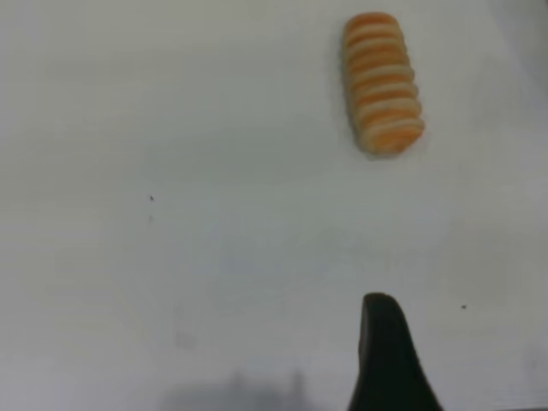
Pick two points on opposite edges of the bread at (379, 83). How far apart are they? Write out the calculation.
Actual size ≈ 6.4 cm
Edge pixels: (346, 91), (413, 76)
Size in pixels = √((413 − 346)² + (91 − 76)²) = 69 px
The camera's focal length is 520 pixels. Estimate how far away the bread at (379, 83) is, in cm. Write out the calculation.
Distance = focal length × actual size ÷ size in pixels = 520 × 6.4 ÷ 69 = 48.2 cm
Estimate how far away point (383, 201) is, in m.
0.50
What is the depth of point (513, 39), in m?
0.56
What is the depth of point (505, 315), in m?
0.47
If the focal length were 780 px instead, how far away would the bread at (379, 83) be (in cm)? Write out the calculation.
Distance = focal length × actual size ÷ size in pixels = 780 × 6.4 ÷ 69 = 72.3 cm
